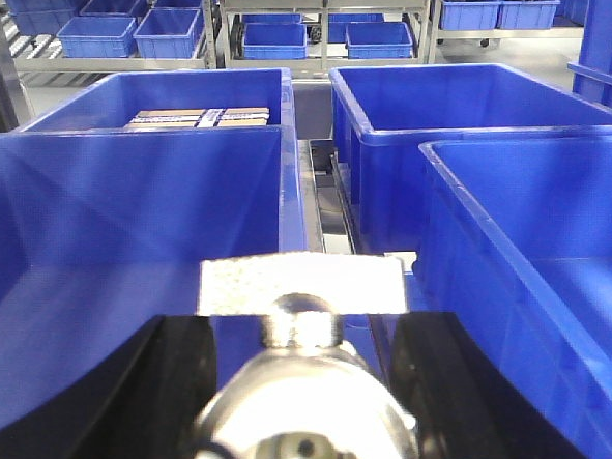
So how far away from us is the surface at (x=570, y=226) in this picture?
0.629 metres
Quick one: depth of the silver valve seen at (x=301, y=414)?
0.095 metres
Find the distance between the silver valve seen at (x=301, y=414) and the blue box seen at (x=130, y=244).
0.563 metres
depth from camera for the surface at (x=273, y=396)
0.098 metres
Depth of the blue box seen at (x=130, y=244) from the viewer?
0.616 metres
